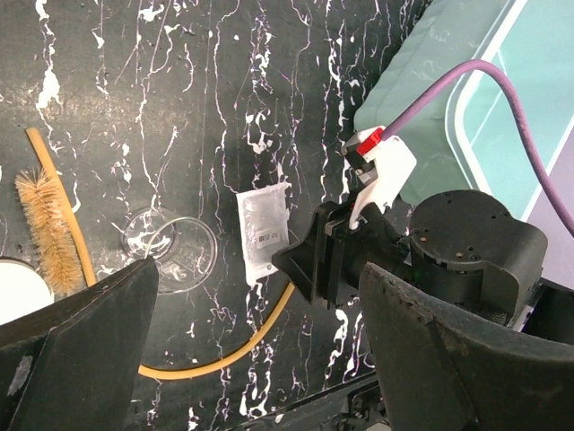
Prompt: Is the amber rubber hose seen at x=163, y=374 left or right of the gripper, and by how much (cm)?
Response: Left 9.1 cm.

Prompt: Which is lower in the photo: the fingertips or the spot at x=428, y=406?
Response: The spot at x=428, y=406.

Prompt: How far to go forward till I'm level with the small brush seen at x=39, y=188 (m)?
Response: Approximately 0.110 m.

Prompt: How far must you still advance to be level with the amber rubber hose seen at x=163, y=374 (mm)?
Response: Approximately 40 mm.

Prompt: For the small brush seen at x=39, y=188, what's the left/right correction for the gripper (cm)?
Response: Left 15.5 cm.

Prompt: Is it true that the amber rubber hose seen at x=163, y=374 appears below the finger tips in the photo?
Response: Yes.

